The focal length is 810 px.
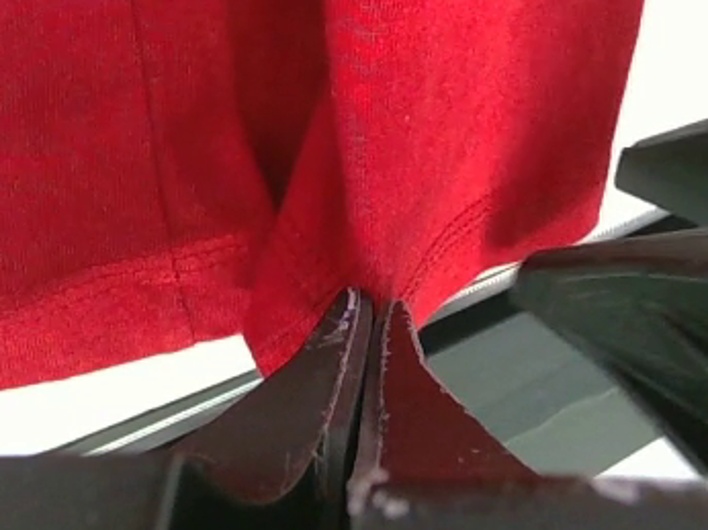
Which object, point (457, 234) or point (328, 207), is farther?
point (457, 234)

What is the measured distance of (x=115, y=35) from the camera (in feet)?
0.446

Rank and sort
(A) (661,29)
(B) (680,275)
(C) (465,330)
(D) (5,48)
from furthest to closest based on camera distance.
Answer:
(C) (465,330) > (A) (661,29) > (B) (680,275) > (D) (5,48)

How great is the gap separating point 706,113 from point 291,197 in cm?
15.4

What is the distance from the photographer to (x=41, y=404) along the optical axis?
0.604ft

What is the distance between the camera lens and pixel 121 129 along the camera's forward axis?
0.147m

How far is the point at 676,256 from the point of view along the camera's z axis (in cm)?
15.4

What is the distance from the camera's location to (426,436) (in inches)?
3.24

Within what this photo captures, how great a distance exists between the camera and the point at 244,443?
3.22 inches

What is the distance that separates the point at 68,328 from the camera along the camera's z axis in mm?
165

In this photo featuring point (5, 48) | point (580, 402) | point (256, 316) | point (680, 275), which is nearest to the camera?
point (5, 48)

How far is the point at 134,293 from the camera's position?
16.7 centimetres

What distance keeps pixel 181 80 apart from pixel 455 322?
0.132 m

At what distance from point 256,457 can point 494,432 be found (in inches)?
9.25

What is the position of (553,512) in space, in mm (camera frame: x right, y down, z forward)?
(8, 10, 32)

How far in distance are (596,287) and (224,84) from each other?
0.087 m

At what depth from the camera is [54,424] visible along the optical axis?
0.622ft

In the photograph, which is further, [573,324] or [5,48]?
[573,324]

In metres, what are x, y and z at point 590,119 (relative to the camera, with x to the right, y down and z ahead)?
(0.061, -0.038, 0.204)

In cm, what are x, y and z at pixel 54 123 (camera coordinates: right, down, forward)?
(-5.2, -2.5, 14.1)

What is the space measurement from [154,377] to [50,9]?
0.315 ft

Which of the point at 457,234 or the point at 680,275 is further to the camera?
the point at 457,234
